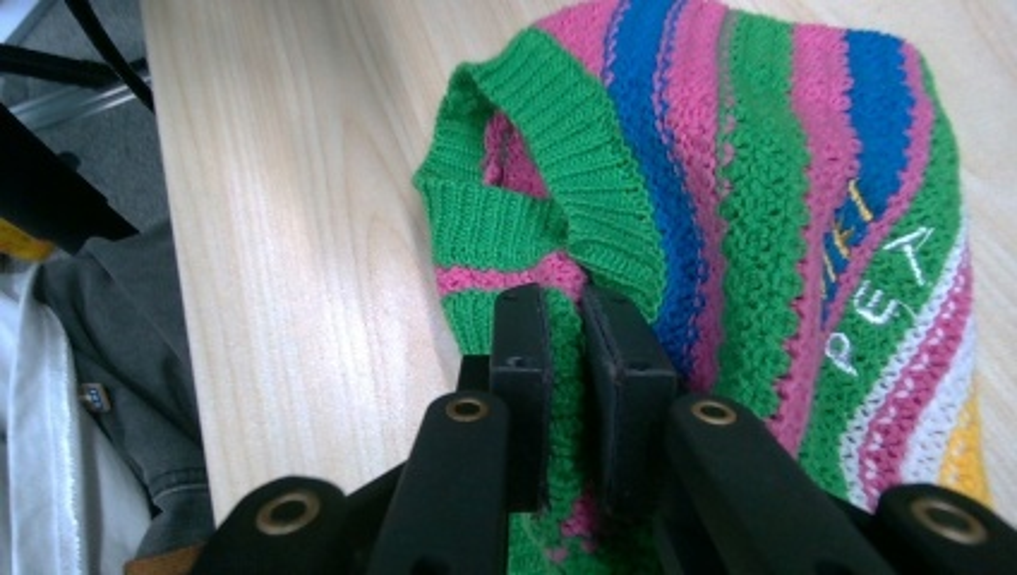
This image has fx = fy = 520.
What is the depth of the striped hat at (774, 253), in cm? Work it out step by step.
Physical span ≈ 9.8 cm
Edges: (449, 321), (961, 214)
Span in the image = √((961 - 449)² + (321 - 214)²) = 523 px
Depth = focal length × physical span / span in the image = 520 × 9.8 / 523 = 9.7 cm
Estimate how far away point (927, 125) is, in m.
0.099
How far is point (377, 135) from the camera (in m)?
0.181
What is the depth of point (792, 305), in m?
0.081
